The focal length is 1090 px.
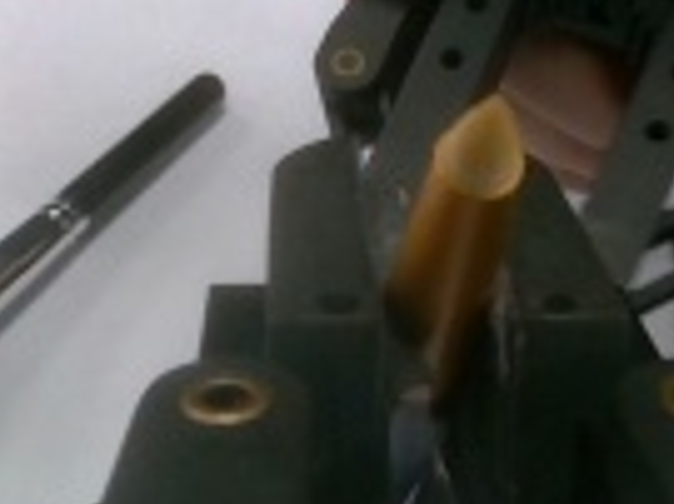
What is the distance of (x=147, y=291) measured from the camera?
0.281m

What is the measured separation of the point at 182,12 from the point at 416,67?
220 mm

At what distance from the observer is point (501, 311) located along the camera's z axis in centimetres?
8.4

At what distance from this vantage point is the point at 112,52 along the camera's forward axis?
0.336 metres

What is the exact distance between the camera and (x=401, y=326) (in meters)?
0.091

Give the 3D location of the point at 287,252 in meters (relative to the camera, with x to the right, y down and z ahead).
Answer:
(-0.004, 0.000, 0.090)

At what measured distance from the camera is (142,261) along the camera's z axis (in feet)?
0.941

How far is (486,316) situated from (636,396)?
0.018m

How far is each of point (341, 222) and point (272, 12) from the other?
29.7 cm

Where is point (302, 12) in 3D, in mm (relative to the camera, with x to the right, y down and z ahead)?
(-13, -87, 385)

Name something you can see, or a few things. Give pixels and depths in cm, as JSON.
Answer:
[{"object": "black-handled makeup brush", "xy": [12, 266], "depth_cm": 25.8}]

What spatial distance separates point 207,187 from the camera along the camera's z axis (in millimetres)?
313

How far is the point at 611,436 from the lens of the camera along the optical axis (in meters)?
0.072

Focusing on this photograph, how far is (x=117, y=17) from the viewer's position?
0.348m
